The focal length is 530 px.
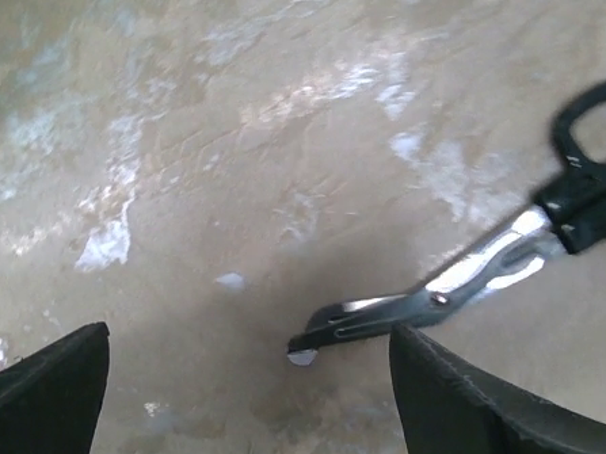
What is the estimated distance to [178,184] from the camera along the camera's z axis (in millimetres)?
186

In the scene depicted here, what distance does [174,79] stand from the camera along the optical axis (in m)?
0.184

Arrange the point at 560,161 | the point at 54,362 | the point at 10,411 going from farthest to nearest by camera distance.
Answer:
the point at 560,161 → the point at 54,362 → the point at 10,411

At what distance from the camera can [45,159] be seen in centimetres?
18.8

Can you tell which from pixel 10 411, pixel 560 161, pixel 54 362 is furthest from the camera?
pixel 560 161

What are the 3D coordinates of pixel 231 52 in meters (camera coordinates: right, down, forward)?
(-0.025, -0.060, 0.182)

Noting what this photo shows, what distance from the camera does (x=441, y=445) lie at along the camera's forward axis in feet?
0.342

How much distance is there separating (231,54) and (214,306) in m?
0.088

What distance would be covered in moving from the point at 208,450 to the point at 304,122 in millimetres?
125

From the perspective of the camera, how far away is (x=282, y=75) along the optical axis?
7.16 inches

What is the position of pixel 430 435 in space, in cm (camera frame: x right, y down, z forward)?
(2.7, 4.4, 11.1)

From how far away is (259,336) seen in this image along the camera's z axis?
7.44 inches

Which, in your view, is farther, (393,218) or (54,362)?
(393,218)

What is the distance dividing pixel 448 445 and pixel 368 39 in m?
0.131

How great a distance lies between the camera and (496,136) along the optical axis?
0.591ft

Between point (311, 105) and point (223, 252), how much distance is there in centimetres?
6.0

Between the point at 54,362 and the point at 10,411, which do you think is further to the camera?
the point at 54,362

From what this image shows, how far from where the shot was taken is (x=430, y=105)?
0.180 m

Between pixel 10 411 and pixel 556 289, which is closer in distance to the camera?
pixel 10 411

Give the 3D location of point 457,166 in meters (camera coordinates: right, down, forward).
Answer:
(0.052, -0.020, 0.181)

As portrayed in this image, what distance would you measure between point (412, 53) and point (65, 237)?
0.454 ft

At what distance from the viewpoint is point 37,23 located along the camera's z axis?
0.184m

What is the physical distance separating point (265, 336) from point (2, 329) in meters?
0.101
